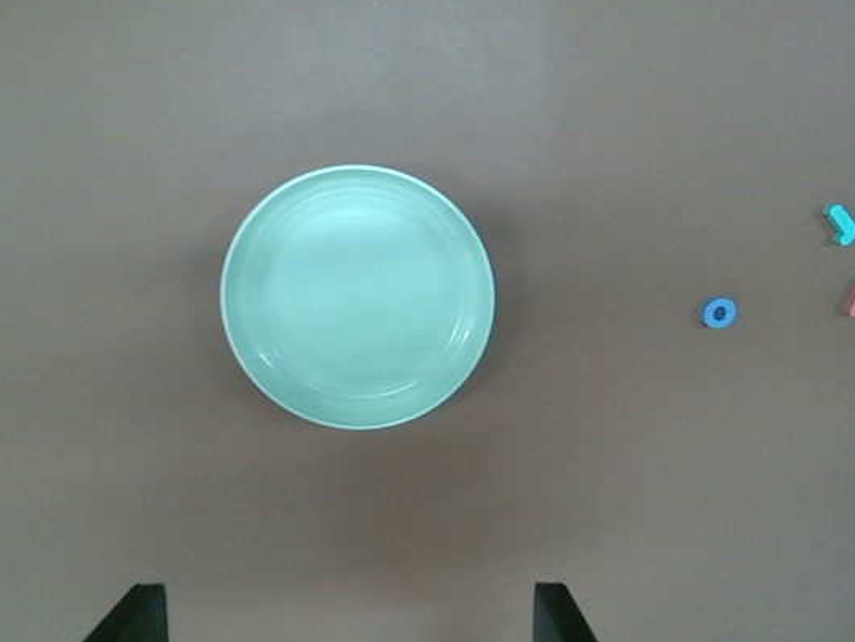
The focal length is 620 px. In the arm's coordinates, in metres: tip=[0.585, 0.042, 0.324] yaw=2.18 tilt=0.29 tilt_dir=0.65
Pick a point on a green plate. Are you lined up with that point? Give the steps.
Green plate: at (356, 297)
Spot straight below the gripper: (371, 282)
Error right in the image ~ -0.012 m
Error up in the image ~ -0.011 m
Image right, in the arm's axes = (cos(yaw), sin(yaw)) = (cos(2.18), sin(2.18)) = (-0.572, 0.820)
Image up, in the arm's axes = (-sin(yaw), cos(yaw)) = (-0.820, -0.572)
Move = error right * image right + error up * image up = -0.012 * (-0.572, 0.820) + (-0.011) * (-0.820, -0.572) = (0.016, -0.004) m
Target = tip + move = (0.585, 0.042) + (0.016, -0.004) = (0.601, 0.038) m
Length of the move = sqrt(0.016**2 + (-0.004)**2) = 0.016 m
Lined up (within 0.02 m)? 0.016 < 0.02, so yes
